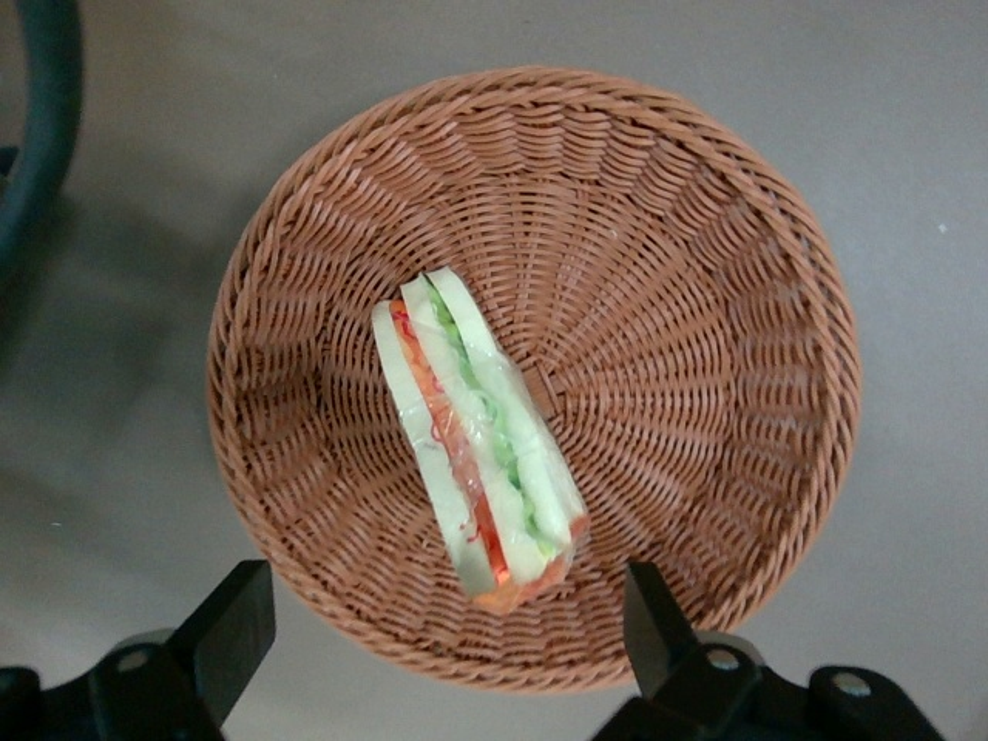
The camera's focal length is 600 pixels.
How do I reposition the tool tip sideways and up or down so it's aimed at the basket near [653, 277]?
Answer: right: 0.089 m, up: 0.079 m
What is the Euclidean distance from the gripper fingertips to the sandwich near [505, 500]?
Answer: 0.057 m
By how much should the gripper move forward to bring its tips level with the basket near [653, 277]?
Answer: 0.142 m
